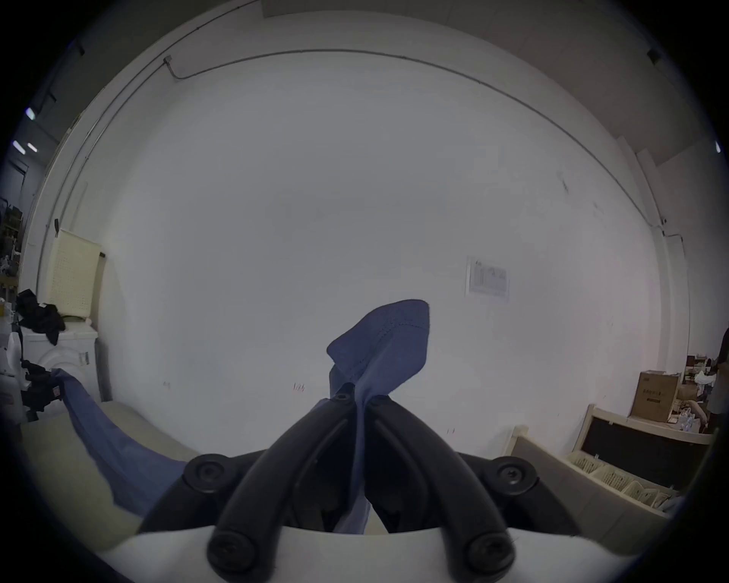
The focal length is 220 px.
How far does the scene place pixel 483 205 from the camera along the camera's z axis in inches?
33.38

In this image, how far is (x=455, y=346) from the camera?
0.759m

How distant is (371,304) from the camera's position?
0.755 meters

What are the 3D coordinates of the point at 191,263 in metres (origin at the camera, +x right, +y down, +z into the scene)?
(-0.728, -0.122, 0.716)

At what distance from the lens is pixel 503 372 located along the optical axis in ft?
2.493

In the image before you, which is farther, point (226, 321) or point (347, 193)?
point (347, 193)

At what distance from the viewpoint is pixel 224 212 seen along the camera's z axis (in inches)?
29.54

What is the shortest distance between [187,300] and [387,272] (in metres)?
0.827

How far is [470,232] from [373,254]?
0.437m

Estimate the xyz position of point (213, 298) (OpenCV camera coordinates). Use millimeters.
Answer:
(-586, 23, 710)

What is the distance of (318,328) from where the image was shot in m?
0.731

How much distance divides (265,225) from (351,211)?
1.117 feet

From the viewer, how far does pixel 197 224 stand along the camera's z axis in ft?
2.411

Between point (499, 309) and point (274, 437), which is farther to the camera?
point (499, 309)

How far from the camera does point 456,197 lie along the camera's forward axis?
0.838 m

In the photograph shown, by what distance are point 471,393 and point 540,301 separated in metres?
0.559

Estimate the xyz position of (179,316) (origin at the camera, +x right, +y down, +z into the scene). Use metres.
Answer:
(-0.782, 0.102, 0.686)

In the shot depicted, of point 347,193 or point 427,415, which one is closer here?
point 427,415

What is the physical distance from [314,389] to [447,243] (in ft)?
2.457

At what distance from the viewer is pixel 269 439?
659 millimetres

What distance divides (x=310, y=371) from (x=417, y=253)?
58.4 cm
